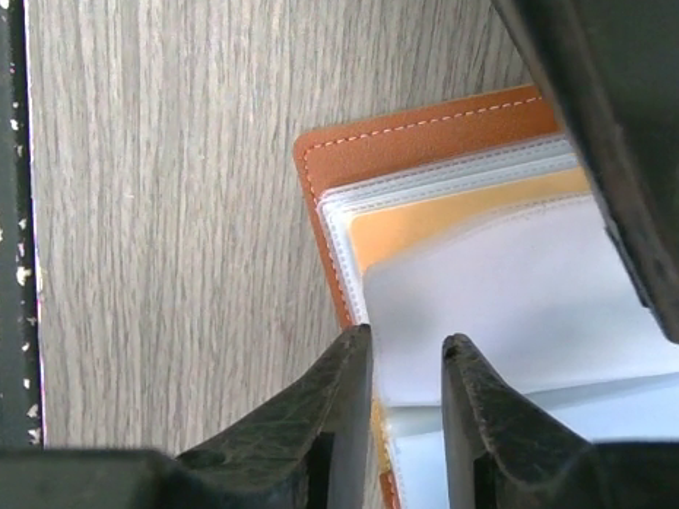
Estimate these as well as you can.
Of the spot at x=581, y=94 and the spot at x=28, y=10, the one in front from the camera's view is the spot at x=581, y=94.
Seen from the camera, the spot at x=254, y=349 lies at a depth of 7.2 inches.
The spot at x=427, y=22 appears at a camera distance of 5.9 inches.
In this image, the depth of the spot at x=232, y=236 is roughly 6.8 inches.
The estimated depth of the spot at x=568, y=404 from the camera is 6.4 inches.
